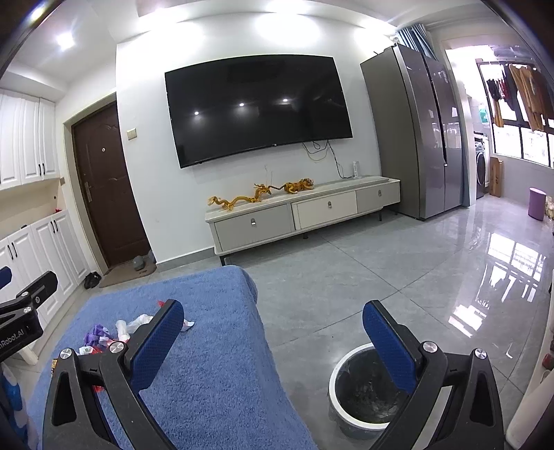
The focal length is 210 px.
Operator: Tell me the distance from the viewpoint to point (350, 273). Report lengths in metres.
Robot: I'd estimate 1.23m.
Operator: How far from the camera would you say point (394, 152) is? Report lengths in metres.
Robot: Point (394, 152) sits about 1.75m away.
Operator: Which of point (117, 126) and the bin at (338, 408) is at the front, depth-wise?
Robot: It looks like the bin at (338, 408) is nearer.
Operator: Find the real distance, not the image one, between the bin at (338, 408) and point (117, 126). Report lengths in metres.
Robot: I get 2.87m.
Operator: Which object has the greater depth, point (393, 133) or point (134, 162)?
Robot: Point (393, 133) is further away.
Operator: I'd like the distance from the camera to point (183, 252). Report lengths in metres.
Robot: Close to 1.77m.
